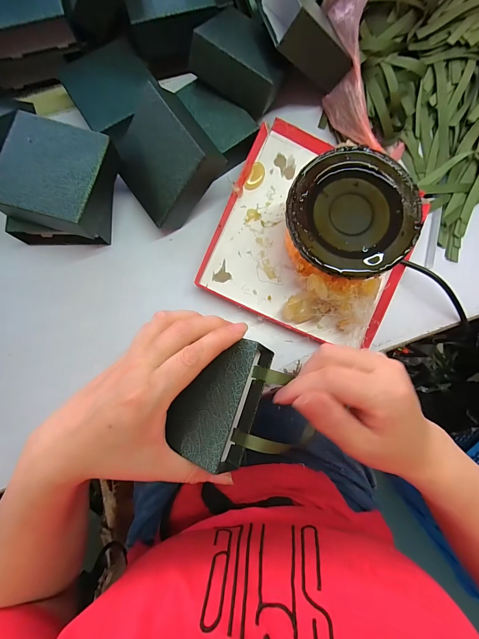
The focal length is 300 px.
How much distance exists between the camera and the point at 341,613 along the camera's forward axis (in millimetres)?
180

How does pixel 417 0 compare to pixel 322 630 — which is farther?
pixel 417 0

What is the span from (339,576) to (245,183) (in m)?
0.354

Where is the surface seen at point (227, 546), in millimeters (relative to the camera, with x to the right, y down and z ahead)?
(-9, 174, 226)

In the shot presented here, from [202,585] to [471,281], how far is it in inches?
15.14

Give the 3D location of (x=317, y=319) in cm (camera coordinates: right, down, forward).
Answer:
(8.1, 0.0, 30.8)

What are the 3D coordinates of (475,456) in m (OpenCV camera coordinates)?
(0.555, 0.321, 0.694)

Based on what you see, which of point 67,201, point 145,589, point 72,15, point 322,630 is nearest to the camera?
point 322,630

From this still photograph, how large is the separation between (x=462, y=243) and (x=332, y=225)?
18.9cm

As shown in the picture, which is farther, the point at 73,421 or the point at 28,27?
the point at 28,27

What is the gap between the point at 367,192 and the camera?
0.266m

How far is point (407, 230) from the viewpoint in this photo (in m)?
0.257

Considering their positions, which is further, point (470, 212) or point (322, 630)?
point (470, 212)

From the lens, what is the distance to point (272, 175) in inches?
13.13

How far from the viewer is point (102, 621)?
0.612 ft

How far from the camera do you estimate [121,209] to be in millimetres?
343

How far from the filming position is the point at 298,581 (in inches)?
7.83

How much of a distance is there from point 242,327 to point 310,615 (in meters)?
0.185

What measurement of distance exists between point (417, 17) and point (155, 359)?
45.6 centimetres

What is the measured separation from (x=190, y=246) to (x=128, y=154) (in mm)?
110

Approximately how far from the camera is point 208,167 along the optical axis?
27.8cm

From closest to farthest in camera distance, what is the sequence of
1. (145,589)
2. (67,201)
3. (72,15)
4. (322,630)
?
(322,630)
(145,589)
(67,201)
(72,15)

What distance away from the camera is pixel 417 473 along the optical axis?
0.213 metres
